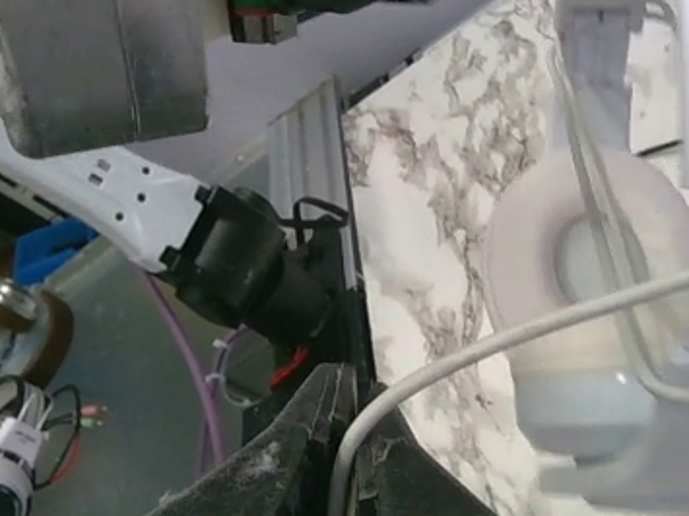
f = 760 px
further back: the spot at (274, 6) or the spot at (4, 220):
spot at (4, 220)
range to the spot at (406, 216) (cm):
61.2
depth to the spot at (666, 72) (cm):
50.6
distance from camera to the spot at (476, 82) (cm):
63.9
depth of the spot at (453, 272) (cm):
54.6
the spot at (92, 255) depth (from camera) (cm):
98.7
